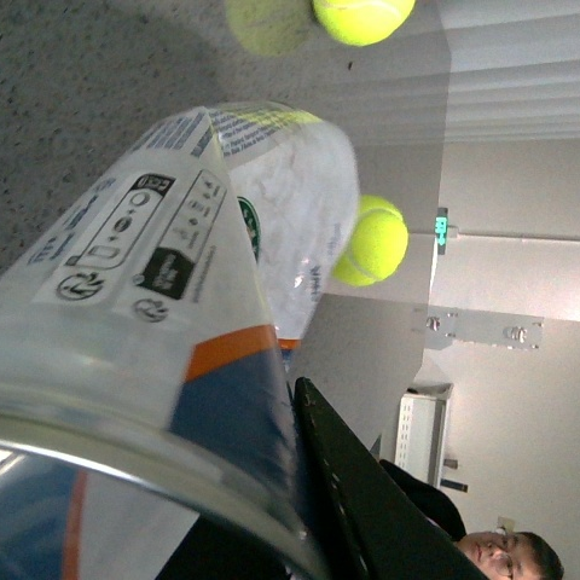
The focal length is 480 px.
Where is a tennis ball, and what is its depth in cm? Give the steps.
Pixel: (375, 253)
Edges: (359, 286), (391, 205)
Span in pixels = sqrt((391 - 359)^2 + (286 - 205)^2) = 87 px
Actual span ≈ 6.2 cm
Depth = focal length * actual span / span in pixels = 480 * 6.2 / 87 = 34.2 cm
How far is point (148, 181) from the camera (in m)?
0.107
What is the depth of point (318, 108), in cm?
34.7
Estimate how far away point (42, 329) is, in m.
0.073
